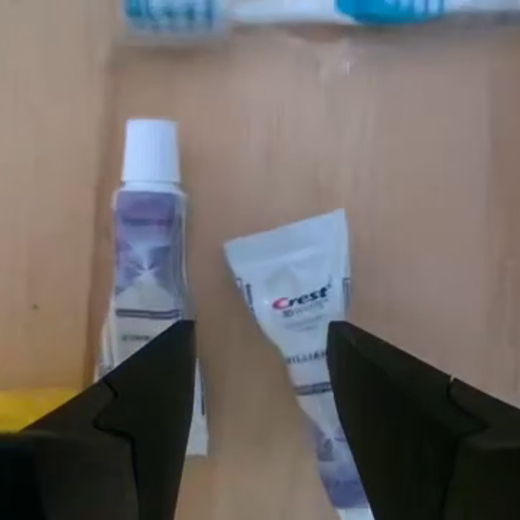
If the white cap @ (152,149) were shoved sideways into the white tube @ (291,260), which side of the white cap @ (152,149) would take the hit, left or right, as the camera sees it? -> right
To wedge a folded napkin into the gap between the white cap @ (152,149) and the white tube, which side of the white tube should it go against, from the camera's view: left or right? -> left
Rotating the picture 90 degrees counterclockwise, which would sit farther left, the white tube or the white cap @ (152,149)? -> the white cap
Suppose you tipped the photo onto its side so its top edge faced right. Which of the white tube or the white cap @ (152,149) would sit nearer the right edge? -> the white cap
